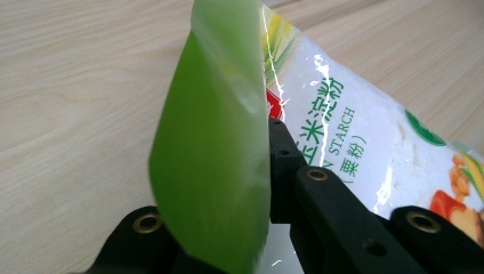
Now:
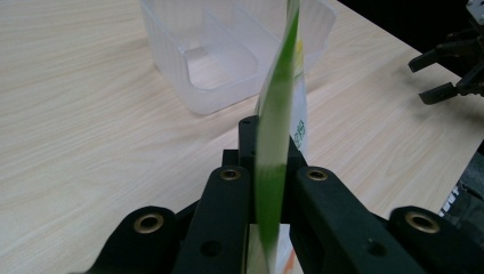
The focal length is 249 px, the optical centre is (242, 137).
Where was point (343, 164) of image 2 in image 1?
[431, 102]
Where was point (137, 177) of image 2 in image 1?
[139, 96]
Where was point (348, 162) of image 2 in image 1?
[438, 99]
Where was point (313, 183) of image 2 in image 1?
on the gripper
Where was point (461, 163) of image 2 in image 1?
out of view
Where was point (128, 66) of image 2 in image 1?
out of view
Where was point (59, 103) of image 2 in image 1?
out of view
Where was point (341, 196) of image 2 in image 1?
on the gripper
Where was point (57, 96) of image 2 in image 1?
out of view
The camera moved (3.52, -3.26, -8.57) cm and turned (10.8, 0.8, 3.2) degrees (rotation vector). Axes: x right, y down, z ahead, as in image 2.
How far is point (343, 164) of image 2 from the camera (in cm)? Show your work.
In image 1: (431, 102)
Lens distortion: small
Without the rotation = (431, 102) rotated by (-10.8, -0.8, -3.2) degrees = (422, 139)
Shift in x = 422 - 343 = 79 px
Pixels from centre = 422 - 242 = 180 px
Depth = (focal length × move right - pixels from centre × move ahead) / shift = (249 × 3.52 - 180 × (-8.57)) / 79 = (876.48 - (-1542.6)) / 79 = 2419.08 / 79 = 30.6 cm
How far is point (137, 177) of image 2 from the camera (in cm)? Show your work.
In image 1: (139, 96)
Lens distortion: small
Without the rotation = (139, 96) rotated by (-10.8, -0.8, -3.2) degrees = (135, 149)
Shift in y = 149 - 177 = -28 px
Pixels from centre = 149 - 137 = 12 px
Depth = (focal length × move down - pixels from centre × move ahead) / shift = (249 × (-3.26) - 12 × (-8.57)) / (-28) = (-811.74 - (-102.84)) / (-28) = -708.9 / (-28) = 25.3 cm
